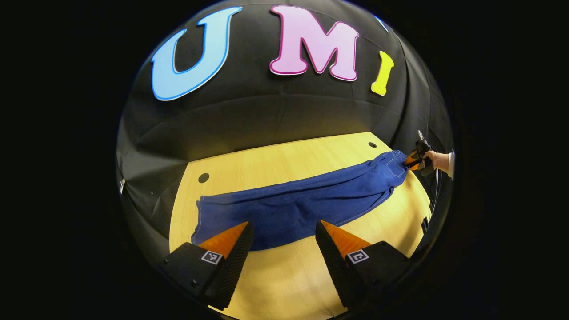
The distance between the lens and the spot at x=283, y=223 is 33 cm.
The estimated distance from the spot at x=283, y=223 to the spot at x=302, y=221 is 5 cm.
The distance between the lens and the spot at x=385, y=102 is 48 cm.
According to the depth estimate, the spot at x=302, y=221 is 33 cm from the camera.
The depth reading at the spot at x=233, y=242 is 10 cm.
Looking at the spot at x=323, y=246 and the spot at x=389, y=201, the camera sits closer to the spot at x=323, y=246.
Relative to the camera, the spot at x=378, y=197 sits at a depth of 36 cm.
